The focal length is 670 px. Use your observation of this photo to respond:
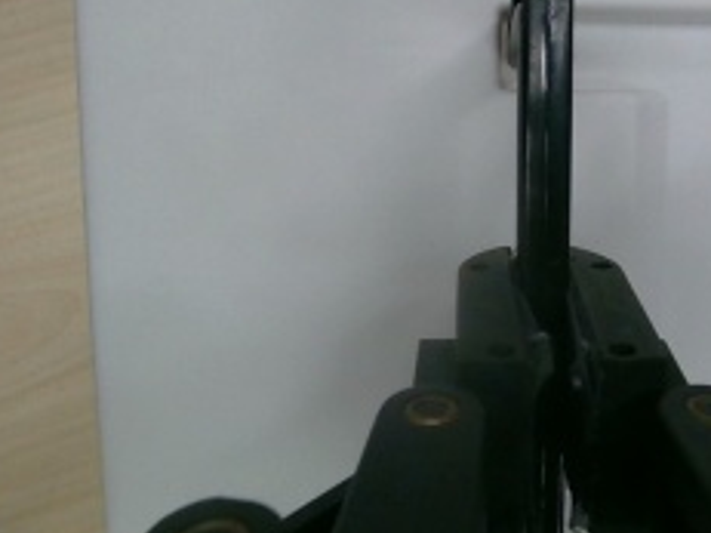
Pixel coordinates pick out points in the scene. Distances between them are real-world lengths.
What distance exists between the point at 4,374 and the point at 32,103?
12.1 cm

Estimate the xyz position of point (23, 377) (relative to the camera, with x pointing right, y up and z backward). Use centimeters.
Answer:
(-14.7, -5.0, -32.9)

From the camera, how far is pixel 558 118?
0.086 metres

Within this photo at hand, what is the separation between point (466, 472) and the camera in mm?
63

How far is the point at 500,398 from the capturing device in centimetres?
7.7

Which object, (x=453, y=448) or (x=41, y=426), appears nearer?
(x=453, y=448)

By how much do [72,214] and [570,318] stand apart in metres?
0.278

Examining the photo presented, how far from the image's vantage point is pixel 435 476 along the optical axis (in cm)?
6.2

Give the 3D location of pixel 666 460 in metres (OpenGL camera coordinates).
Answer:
(0.033, -0.021, -0.067)

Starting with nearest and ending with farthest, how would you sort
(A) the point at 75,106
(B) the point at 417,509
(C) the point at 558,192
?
(B) the point at 417,509
(C) the point at 558,192
(A) the point at 75,106

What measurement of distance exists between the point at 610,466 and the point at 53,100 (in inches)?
11.86

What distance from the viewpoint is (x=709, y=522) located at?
0.056 m

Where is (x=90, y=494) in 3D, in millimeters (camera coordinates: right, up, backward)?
(-120, -106, -335)

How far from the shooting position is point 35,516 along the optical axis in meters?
0.337

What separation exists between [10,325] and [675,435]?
320 mm

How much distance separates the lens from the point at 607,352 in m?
0.075

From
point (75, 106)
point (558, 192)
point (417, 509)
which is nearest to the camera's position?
point (417, 509)

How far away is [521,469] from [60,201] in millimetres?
287

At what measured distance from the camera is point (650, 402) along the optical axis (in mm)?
74

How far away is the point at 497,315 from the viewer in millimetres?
88

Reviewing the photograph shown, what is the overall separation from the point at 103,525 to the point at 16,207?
0.494ft

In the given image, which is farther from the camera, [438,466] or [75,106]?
[75,106]

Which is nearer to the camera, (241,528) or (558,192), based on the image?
(241,528)
